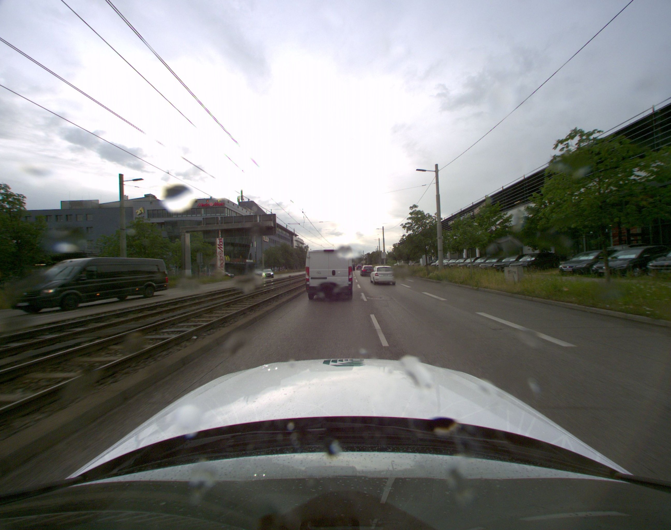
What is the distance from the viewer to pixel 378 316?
7.50 m

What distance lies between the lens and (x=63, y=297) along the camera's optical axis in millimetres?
11570

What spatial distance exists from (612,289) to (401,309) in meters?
7.09

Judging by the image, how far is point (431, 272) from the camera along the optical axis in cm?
2397

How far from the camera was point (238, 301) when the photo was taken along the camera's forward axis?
11.4 meters

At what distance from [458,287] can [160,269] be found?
2005 centimetres

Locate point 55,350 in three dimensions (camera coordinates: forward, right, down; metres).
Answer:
(4.88, -5.54, 1.66)

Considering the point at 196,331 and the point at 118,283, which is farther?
the point at 118,283

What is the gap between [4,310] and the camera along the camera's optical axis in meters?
14.0

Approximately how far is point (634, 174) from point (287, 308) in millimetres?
12213

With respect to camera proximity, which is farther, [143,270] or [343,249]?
[143,270]

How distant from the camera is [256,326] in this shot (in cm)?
641

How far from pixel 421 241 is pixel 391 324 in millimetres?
23390

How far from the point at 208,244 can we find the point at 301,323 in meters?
38.4

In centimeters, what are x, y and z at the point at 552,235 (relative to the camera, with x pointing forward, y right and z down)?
(2198, 1858, -243)

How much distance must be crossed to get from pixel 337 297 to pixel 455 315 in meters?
4.33

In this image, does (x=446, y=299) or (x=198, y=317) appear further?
(x=446, y=299)

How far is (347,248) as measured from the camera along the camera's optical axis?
1019 centimetres

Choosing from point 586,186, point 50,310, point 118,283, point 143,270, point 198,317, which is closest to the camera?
point 198,317

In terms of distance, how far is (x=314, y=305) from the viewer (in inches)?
381

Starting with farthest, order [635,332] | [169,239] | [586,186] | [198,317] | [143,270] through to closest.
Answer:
[169,239] → [143,270] → [586,186] → [198,317] → [635,332]

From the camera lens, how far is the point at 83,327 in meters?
7.57

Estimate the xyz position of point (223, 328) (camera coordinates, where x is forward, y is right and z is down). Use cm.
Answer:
(651, -303, 165)
